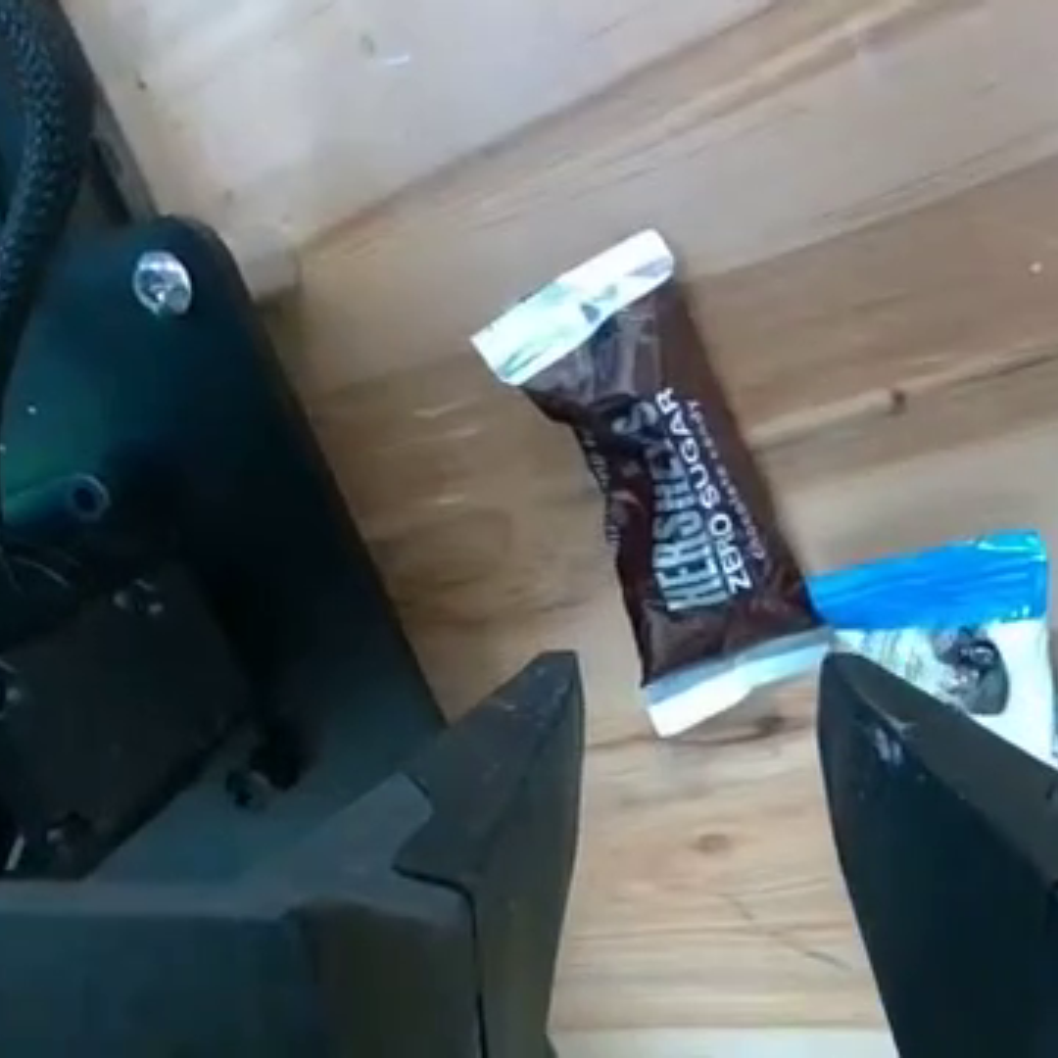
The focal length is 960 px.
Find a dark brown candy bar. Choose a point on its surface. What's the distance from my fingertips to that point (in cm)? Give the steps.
Where the fingertips would meet: at (711, 703), depth: about 11.0 cm
Dark brown candy bar: at (595, 342), depth: about 14.1 cm
Forward = object depth - fingertip depth = 14.1 - 11.0 = 3.1 cm
Right of the fingertips: about -1.4 cm
Down from the fingertips: about -4.8 cm
Distance = sqrt(forward^2 + right^2 + down^2) = sqrt(3.1^2 + (-1.4)^2 + (-4.8)^2) = 5.9 cm
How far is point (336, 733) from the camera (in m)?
0.164
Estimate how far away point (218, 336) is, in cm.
14.4
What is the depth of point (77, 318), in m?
0.146
